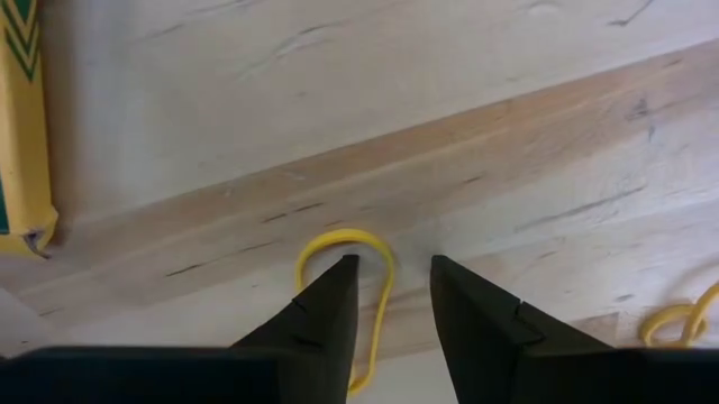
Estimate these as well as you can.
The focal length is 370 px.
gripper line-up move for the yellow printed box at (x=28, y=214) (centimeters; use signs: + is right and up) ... -8.5, 2.6
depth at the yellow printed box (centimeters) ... 8.1
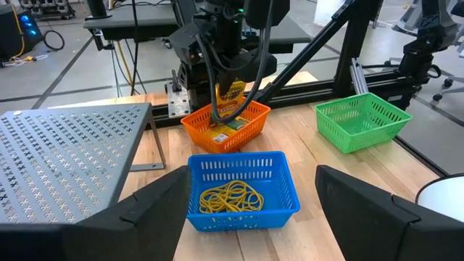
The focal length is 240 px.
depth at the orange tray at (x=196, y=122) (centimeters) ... 48.1
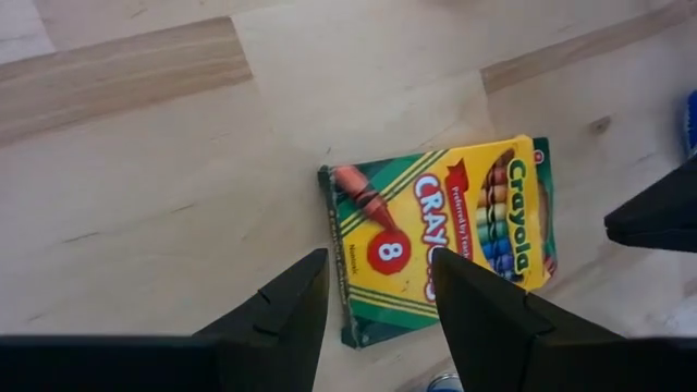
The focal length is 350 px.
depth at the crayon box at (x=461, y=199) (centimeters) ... 14.4
